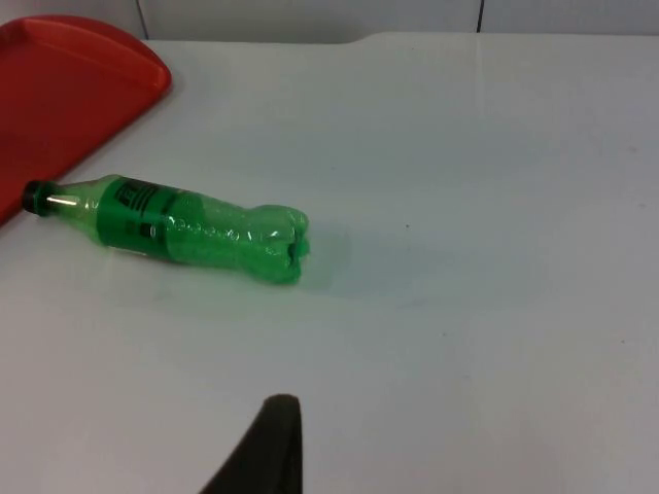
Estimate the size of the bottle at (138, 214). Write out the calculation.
Physical size ≈ 23.8 cm
Endpoints: (24, 190), (308, 250)
Size in the image = √((308 - 24)² + (250 - 190)²) = 290 px
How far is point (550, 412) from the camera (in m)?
0.413
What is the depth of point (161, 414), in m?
0.424
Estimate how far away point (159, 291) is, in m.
0.494
